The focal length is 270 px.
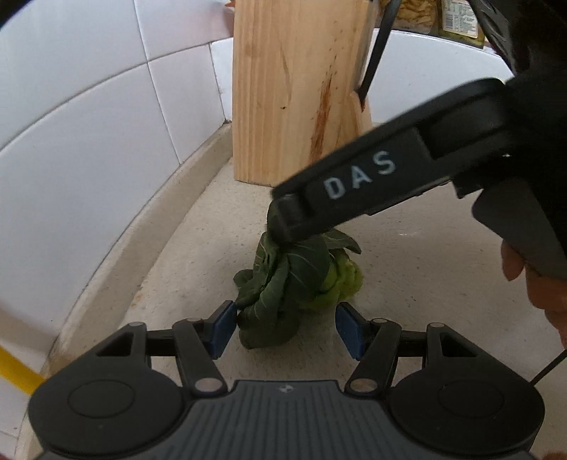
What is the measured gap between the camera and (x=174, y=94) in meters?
0.234

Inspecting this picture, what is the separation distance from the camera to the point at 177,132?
0.840ft

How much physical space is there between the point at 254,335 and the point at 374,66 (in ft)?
0.719

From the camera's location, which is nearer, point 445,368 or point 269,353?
point 445,368

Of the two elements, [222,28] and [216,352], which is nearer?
[216,352]

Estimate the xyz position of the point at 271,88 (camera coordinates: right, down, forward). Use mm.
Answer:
(-12, -137, 202)

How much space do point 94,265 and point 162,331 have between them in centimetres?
13.5

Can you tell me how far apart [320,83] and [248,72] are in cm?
6.5

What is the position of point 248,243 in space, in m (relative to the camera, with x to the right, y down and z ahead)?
(-0.033, -0.002, 0.232)

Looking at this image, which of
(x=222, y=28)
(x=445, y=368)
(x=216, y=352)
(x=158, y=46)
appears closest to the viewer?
(x=445, y=368)

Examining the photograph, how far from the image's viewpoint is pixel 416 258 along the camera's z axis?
20.1 cm

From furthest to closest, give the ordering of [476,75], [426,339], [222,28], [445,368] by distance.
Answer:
[222,28] → [476,75] → [426,339] → [445,368]

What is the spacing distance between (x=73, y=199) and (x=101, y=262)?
2.32 inches

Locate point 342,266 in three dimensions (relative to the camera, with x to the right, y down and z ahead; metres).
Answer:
(0.035, 0.013, 0.162)

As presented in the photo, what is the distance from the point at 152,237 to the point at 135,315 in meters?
0.075

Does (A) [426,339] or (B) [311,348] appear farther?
(B) [311,348]

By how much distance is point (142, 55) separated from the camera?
0.564ft

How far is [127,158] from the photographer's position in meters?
0.194

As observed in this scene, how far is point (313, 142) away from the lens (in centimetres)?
22.8

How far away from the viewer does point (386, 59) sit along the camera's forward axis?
24.0 cm

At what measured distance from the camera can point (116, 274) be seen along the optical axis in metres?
0.183

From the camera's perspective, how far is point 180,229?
25.6cm

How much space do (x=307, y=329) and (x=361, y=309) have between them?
0.041 metres
